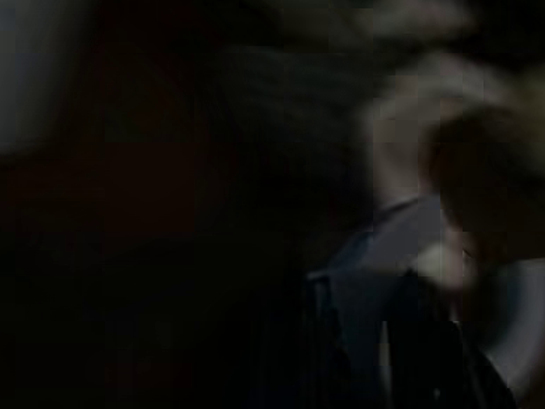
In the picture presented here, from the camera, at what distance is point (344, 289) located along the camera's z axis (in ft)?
0.322

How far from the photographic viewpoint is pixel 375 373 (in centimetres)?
9.6

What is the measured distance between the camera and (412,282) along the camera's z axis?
0.102 m

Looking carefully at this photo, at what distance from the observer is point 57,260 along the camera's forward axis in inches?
4.78

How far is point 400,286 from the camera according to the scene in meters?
0.104

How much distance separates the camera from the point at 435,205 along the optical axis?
0.119 metres

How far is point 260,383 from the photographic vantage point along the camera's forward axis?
7.4 centimetres

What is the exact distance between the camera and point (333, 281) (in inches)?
3.84

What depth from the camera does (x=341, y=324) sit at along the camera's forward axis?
0.314 ft
